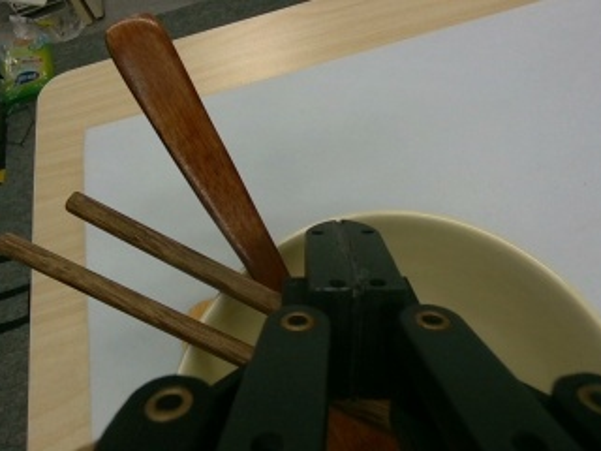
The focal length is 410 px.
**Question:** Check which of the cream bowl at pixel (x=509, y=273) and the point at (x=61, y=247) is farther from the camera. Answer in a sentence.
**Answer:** Of the cream bowl at pixel (x=509, y=273) and the point at (x=61, y=247), the more distant from the viewpoint is the point at (x=61, y=247).

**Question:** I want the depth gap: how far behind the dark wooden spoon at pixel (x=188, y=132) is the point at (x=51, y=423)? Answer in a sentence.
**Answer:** Along the optical axis, the point at (x=51, y=423) lies beyond the dark wooden spoon at pixel (x=188, y=132) by 8.0 cm.

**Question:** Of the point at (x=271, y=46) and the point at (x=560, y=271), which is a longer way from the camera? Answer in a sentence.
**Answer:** Between the point at (x=271, y=46) and the point at (x=560, y=271), the one lying at greater depth is the point at (x=271, y=46).

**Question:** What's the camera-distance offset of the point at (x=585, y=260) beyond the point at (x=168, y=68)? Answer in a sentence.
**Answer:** Taking the point at (x=168, y=68) as the reference, the point at (x=585, y=260) is farther away by 7.0 cm.

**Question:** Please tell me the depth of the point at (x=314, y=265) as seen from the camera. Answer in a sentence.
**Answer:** The range from the camera to the point at (x=314, y=265) is 8.7 cm.

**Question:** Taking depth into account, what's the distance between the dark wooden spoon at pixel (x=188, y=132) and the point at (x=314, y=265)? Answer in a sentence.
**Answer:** From the dark wooden spoon at pixel (x=188, y=132) to the point at (x=314, y=265) it is 5.6 cm.

